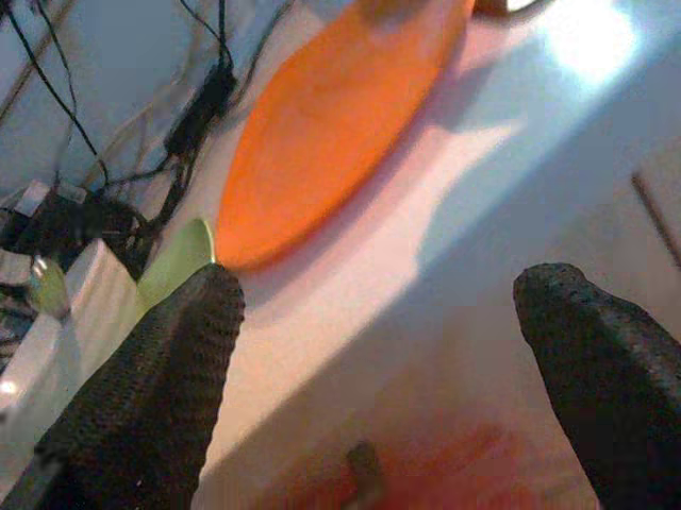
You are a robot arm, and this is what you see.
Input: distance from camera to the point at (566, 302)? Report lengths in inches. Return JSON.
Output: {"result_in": 3.1}
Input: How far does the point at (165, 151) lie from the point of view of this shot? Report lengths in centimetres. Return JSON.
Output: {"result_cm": 62.8}
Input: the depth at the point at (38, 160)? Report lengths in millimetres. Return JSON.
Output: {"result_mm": 609}
